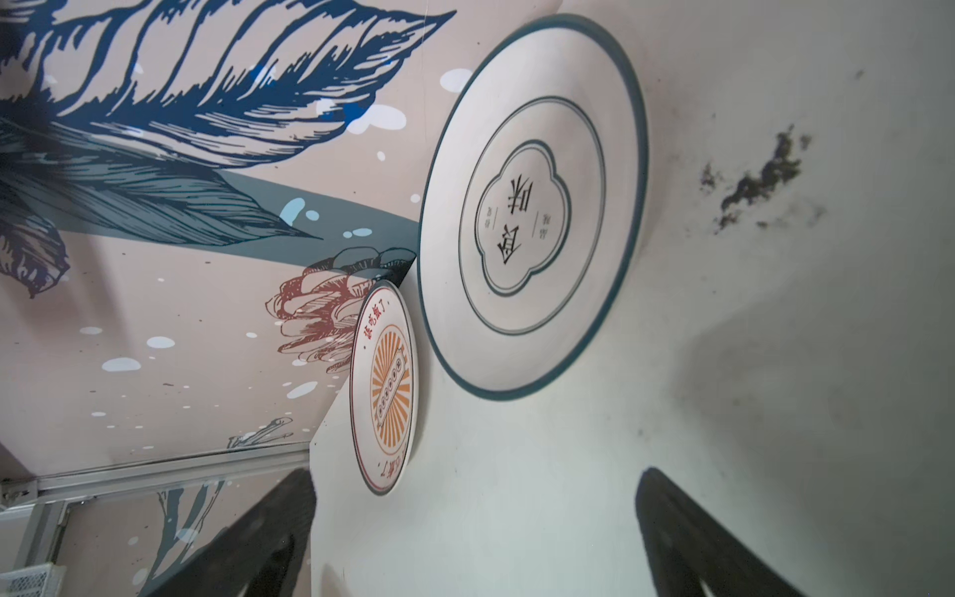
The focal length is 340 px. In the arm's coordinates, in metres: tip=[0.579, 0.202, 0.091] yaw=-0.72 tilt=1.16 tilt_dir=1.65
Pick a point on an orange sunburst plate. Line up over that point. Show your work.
Orange sunburst plate: at (384, 387)
Going straight down, the gripper lands at: (623, 455)
Offset right in the image ≈ -0.247 m
Offset up in the image ≈ 0.020 m
Image right, in the arm's axes = (cos(yaw), sin(yaw)) = (cos(-0.72), sin(-0.72)) = (0.752, -0.659)
Image up, in the arm's axes = (-sin(yaw), cos(yaw)) = (0.659, 0.752)
Move = offset right · image right + offset up · image up = -0.247 · (0.752, -0.659) + 0.020 · (0.659, 0.752) = (-0.173, 0.178) m
New position = tip + move = (0.579, 0.202) + (-0.173, 0.178) = (0.406, 0.380) m
Length of the move = √((-0.173)² + 0.178²) = 0.248 m
Lined up before the move (within 0.02 m)? 0.248 ≥ 0.02, so no
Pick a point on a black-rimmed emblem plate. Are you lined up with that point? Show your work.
Black-rimmed emblem plate: at (532, 207)
Going straight down, the gripper lands at: (623, 455)
Offset right in the image ≈ -0.031 m
Offset up in the image ≈ 0.108 m
Image right, in the arm's axes = (cos(yaw), sin(yaw)) = (cos(-0.72), sin(-0.72)) = (0.752, -0.659)
Image up, in the arm's axes = (-sin(yaw), cos(yaw)) = (0.659, 0.752)
Move = offset right · image right + offset up · image up = -0.031 · (0.752, -0.659) + 0.108 · (0.659, 0.752) = (0.048, 0.102) m
New position = tip + move = (0.579, 0.202) + (0.048, 0.102) = (0.627, 0.304) m
Length of the move = √(0.048² + 0.102²) = 0.113 m
Lined up (within 0.02 m)? 0.113 ≥ 0.02, so no
